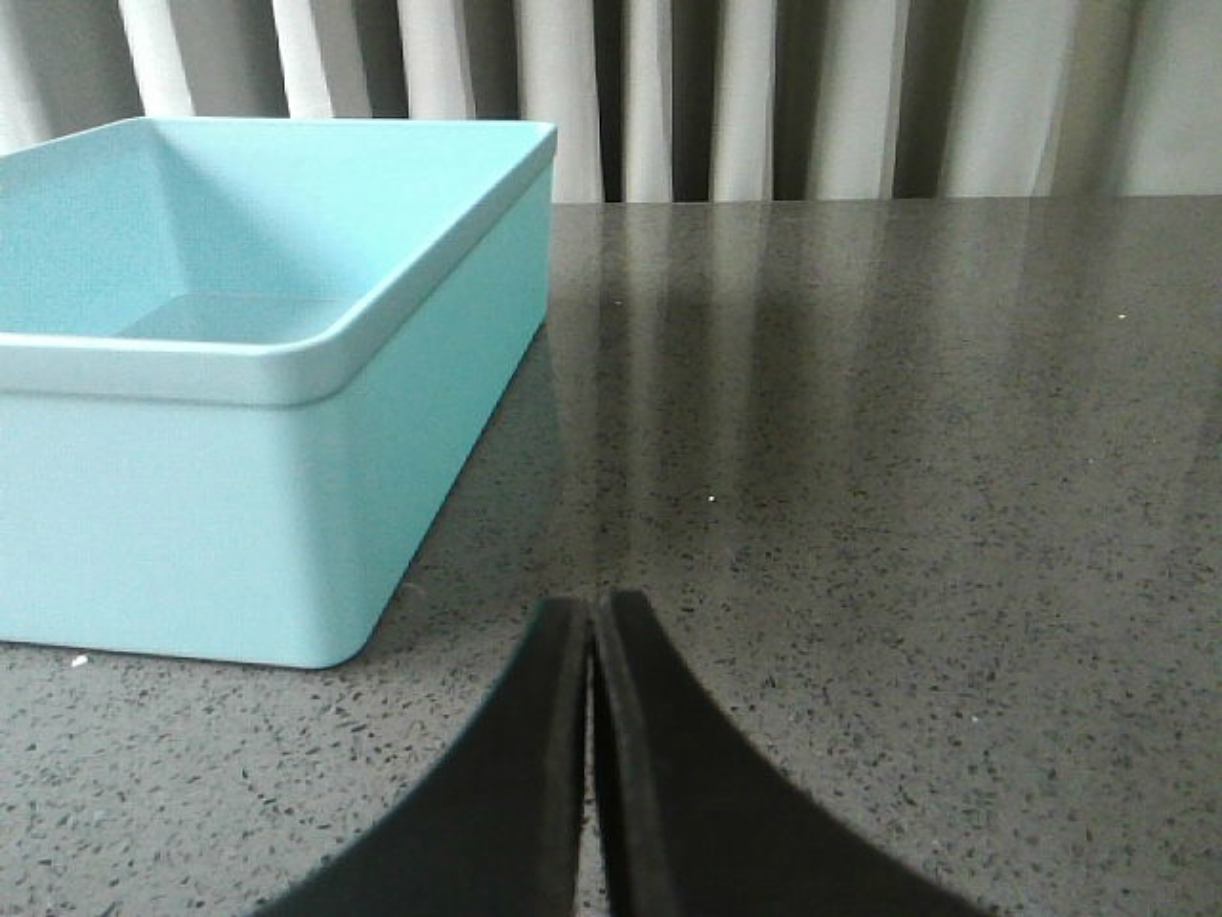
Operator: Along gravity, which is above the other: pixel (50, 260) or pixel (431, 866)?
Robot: Pixel (431, 866).
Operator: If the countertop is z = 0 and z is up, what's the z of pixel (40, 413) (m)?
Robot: 0.088 metres.
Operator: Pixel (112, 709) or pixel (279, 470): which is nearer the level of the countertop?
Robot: Pixel (112, 709).
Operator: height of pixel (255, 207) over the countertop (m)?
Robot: 0.056 metres.
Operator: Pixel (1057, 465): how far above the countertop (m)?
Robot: 0.000 metres.
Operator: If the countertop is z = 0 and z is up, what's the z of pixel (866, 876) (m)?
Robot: 0.130 metres.
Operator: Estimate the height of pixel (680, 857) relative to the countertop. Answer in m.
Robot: 0.130 metres.
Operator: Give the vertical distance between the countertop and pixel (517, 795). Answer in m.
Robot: 0.128 metres.
